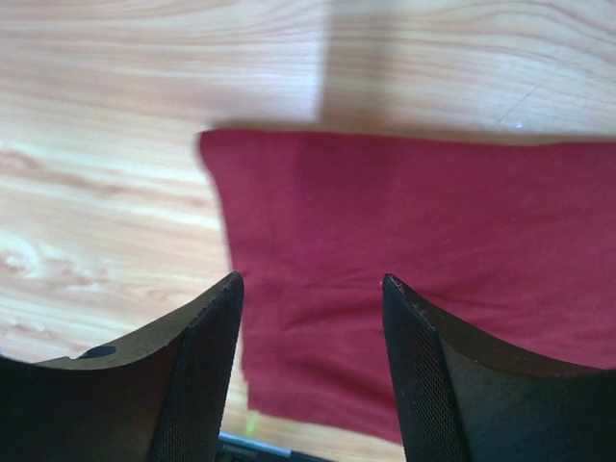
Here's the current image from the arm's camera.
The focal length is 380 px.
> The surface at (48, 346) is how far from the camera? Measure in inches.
~13.3 in.
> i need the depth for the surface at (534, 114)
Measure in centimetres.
~16.0 cm.
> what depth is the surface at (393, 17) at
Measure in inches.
~6.0 in.
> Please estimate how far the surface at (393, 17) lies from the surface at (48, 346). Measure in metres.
~0.383 m.
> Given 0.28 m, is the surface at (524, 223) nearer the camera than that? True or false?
True.
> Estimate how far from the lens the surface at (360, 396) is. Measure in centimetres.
~27.5 cm.
